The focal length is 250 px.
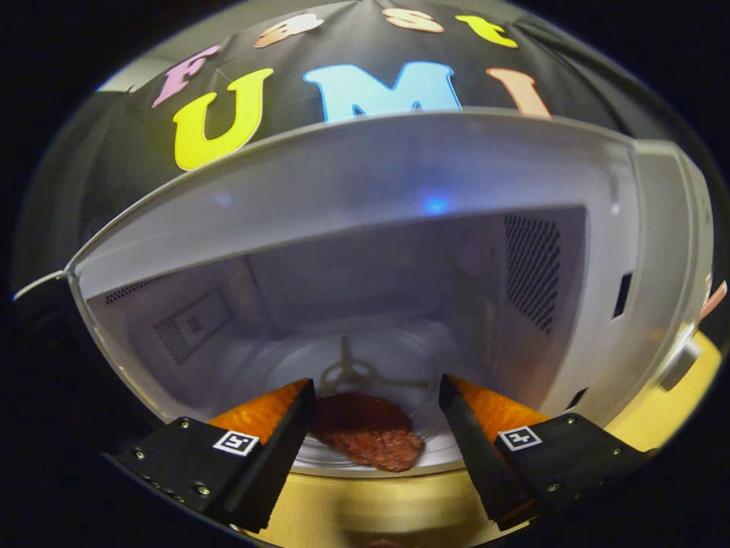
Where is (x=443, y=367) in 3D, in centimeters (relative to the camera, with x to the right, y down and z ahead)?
(7.2, 9.9, 20.5)

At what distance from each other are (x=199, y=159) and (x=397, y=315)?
593 millimetres

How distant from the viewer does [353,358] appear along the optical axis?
244 millimetres

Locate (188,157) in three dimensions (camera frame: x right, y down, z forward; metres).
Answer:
(-0.440, -0.334, 0.434)

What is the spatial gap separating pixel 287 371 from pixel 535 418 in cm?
23.6

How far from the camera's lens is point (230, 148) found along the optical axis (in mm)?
430

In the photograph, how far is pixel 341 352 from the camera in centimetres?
25.6

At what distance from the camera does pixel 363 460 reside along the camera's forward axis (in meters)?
0.114

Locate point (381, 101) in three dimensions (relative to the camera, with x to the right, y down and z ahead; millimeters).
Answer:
(27, -410, 396)

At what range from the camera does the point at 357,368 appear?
0.750 feet

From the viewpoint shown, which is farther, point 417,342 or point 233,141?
point 233,141

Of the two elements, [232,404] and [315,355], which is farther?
[315,355]

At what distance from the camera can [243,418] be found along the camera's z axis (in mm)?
84

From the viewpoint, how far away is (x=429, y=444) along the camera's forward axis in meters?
0.130

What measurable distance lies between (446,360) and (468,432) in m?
0.142

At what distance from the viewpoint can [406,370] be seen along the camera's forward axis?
0.214 meters

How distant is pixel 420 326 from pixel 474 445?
206 mm

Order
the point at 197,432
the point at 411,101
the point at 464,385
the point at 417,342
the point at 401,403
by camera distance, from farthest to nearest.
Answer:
1. the point at 411,101
2. the point at 417,342
3. the point at 401,403
4. the point at 464,385
5. the point at 197,432

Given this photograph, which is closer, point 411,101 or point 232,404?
point 232,404

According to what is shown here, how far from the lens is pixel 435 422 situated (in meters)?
0.148

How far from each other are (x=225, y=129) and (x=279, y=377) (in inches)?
23.50

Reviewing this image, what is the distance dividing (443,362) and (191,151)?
2.338 feet

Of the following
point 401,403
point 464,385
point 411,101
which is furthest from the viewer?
point 411,101
